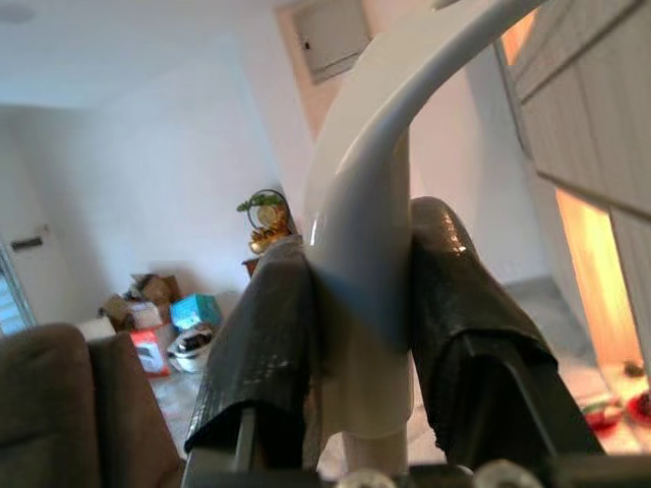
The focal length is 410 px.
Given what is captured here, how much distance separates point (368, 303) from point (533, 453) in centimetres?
4.1

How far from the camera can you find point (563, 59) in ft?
3.159

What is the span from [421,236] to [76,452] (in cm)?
106.1

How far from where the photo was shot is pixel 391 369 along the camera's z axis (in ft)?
0.279

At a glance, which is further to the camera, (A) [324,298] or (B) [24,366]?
(B) [24,366]

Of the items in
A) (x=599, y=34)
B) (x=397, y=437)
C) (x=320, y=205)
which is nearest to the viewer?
(x=320, y=205)

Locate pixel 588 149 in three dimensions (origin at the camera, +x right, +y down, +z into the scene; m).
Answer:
(0.620, -0.207, 0.960)

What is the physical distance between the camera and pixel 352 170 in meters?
0.067

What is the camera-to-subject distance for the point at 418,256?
7.6cm

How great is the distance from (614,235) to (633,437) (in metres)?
0.724

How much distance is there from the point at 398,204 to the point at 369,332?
0.084ft

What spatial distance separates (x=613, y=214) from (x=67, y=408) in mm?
1264

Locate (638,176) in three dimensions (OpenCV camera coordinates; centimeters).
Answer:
(57.4, -11.2, 74.8)

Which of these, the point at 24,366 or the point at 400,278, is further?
the point at 24,366

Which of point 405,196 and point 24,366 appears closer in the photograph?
point 405,196

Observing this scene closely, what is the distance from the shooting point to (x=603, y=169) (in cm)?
90.2

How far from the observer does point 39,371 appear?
87.2 centimetres

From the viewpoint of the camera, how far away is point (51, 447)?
85.5cm

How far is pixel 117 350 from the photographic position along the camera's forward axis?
3.259ft

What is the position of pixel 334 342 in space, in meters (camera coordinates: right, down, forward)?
(0.002, 0.020, 0.080)

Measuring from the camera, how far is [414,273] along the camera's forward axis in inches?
3.00

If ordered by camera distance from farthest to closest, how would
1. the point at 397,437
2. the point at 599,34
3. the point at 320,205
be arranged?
the point at 599,34, the point at 397,437, the point at 320,205
